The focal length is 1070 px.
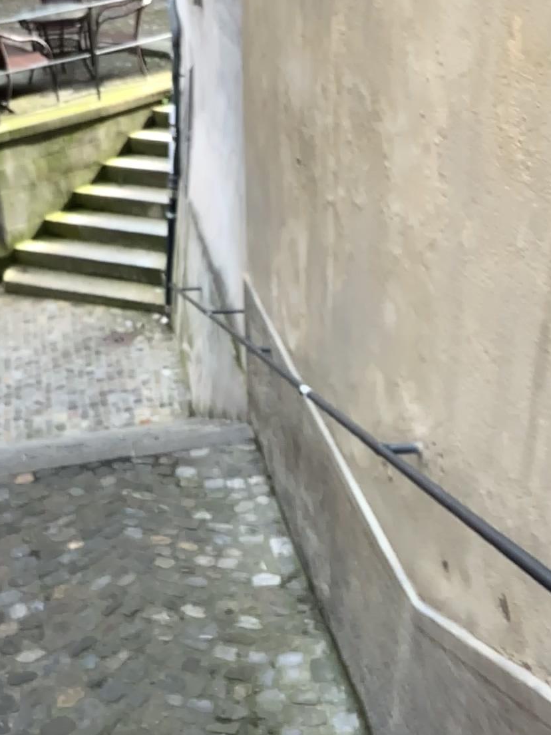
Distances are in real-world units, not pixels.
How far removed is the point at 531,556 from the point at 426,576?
0.66 m

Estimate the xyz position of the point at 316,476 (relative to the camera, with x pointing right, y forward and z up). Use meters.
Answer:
(0.14, 3.70, -0.37)

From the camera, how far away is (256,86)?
12.2 feet

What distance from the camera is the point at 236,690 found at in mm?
3558

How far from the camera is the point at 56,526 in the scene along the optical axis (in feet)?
14.5

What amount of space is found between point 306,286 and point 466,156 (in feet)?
5.05

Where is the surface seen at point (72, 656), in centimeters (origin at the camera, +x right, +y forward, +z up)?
(-71, 371, -100)

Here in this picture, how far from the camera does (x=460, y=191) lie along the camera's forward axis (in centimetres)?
212

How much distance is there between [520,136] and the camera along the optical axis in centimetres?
181

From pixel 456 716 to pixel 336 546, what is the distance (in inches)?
39.0

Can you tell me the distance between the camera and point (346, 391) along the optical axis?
126 inches

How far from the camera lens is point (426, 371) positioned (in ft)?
8.12

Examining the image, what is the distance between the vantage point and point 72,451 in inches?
193

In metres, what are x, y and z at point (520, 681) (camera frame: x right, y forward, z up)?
(0.47, 2.09, -0.60)

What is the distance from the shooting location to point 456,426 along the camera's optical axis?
233 centimetres
